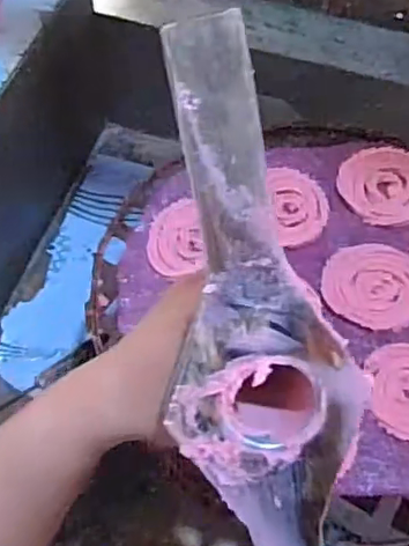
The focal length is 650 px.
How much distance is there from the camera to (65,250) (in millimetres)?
806

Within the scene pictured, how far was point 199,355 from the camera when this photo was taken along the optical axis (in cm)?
23.6

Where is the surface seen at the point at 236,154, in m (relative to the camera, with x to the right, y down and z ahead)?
(0.010, -0.039, 0.216)

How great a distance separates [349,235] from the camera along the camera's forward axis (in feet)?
1.869

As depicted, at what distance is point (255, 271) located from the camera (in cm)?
22.8

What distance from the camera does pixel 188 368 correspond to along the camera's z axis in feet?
0.780

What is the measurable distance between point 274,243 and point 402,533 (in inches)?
12.21

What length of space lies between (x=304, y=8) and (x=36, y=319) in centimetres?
56.6

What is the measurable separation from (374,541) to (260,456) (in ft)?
0.804

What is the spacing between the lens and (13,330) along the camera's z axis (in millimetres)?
748

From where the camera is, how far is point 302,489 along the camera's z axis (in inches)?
9.96

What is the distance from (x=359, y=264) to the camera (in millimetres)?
554

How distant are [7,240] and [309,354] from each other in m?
0.593

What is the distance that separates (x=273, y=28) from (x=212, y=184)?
73.7 cm

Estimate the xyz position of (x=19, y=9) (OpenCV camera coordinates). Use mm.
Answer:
(-190, -269, 665)

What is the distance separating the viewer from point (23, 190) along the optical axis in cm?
76.7

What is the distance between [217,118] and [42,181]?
614 mm

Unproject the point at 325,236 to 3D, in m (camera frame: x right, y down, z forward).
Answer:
(0.105, -0.031, 0.569)
